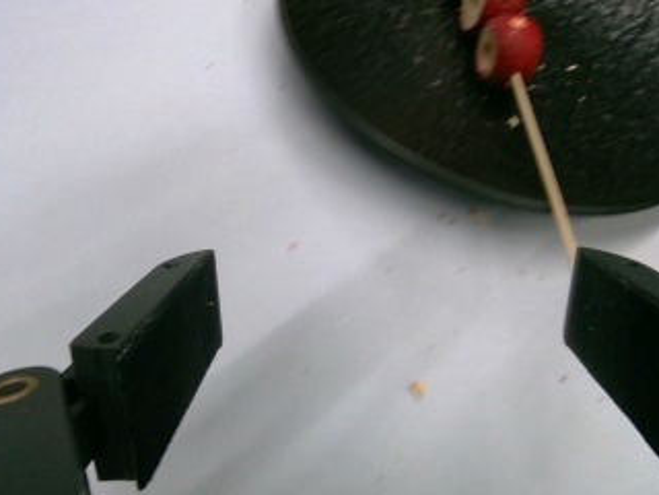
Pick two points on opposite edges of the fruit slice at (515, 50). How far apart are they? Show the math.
Physical size ≈ 2.6 cm
Edges: (476, 50), (542, 50)
Size in pixels = 542 − 476 = 66 px
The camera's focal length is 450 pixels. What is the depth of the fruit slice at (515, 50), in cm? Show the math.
Distance = focal length × physical size / size in pixels = 450 × 2.6 / 66 = 17.7 cm
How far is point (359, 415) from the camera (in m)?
0.130
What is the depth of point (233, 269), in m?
0.147
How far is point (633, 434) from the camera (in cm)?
14.1
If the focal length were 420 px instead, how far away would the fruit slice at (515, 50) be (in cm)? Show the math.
Distance = focal length × physical size / size in pixels = 420 × 2.6 / 66 = 16.5 cm
